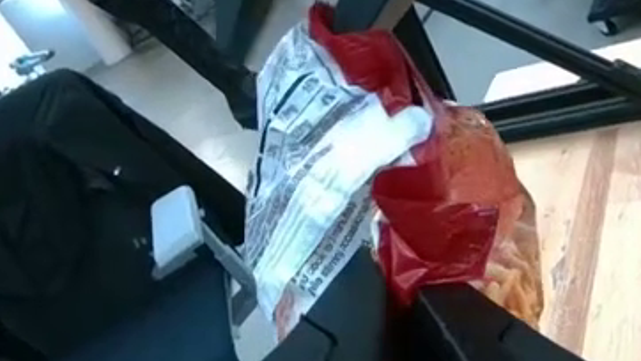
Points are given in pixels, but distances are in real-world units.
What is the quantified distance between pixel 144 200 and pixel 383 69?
1.253 meters

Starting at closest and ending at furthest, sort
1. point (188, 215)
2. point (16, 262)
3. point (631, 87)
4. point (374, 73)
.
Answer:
1. point (374, 73)
2. point (631, 87)
3. point (188, 215)
4. point (16, 262)

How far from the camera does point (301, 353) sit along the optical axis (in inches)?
2.57

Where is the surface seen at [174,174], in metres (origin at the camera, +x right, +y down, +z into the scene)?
(-0.335, -0.015, 1.321)

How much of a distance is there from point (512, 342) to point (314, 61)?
66 millimetres

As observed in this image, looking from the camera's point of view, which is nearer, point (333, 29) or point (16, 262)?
point (333, 29)

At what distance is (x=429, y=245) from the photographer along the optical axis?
0.093 m

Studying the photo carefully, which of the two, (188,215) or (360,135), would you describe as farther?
(188,215)

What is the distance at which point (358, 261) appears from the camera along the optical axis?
0.097m

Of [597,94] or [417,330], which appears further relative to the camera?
[597,94]

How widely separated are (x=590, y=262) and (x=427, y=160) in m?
0.421

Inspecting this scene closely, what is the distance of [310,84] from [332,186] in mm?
21

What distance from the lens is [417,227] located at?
0.307ft

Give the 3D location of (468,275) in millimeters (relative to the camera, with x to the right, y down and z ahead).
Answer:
(24, 15, 92)

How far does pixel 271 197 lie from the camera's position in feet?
0.398

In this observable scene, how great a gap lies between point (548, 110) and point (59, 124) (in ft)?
3.375

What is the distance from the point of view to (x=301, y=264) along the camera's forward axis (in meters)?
0.114

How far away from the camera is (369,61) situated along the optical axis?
10.6 centimetres

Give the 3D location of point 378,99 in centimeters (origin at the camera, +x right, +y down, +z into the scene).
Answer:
(1.1, -1.5, 10.4)

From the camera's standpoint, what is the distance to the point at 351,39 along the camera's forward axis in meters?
0.108

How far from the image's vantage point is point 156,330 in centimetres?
132.9

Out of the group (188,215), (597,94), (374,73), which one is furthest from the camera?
(188,215)
